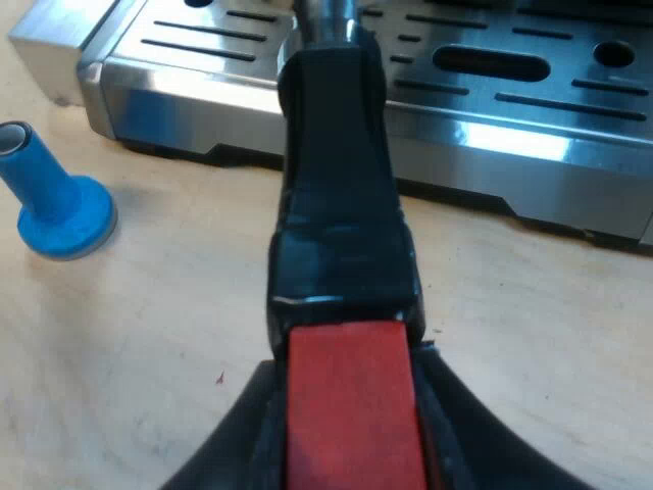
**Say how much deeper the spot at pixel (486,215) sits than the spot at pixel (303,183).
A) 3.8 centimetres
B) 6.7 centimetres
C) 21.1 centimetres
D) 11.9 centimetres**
C) 21.1 centimetres

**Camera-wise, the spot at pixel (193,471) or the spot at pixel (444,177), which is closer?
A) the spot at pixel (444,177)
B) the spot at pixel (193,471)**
B) the spot at pixel (193,471)

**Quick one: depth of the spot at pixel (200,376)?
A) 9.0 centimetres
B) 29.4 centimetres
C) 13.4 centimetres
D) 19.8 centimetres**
B) 29.4 centimetres

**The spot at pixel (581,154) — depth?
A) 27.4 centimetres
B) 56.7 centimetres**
A) 27.4 centimetres

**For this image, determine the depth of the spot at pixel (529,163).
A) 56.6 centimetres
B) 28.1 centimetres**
B) 28.1 centimetres

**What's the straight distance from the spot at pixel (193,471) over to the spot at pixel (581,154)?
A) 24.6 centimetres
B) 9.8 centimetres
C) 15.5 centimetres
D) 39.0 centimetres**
A) 24.6 centimetres

